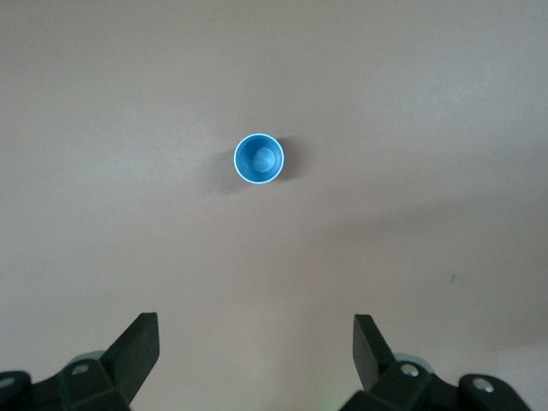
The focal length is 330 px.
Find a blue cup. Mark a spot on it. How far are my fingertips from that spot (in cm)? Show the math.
Where the fingertips would meet: pixel (255, 334), depth ≈ 16.4 cm
Blue cup: pixel (259, 157), depth ≈ 60.8 cm
Forward = object depth - fingertip depth = 60.8 - 16.4 = 44.4 cm
Right of the fingertips ≈ -2.0 cm
Down from the fingertips ≈ -15.6 cm
Total distance = sqrt(forward^2 + right^2 + down^2) = sqrt(44.4^2 + (-2.0)^2 + (-15.6)^2) = 47.1 cm
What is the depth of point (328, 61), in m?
0.595
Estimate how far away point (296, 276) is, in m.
0.648
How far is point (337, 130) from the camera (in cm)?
61.1
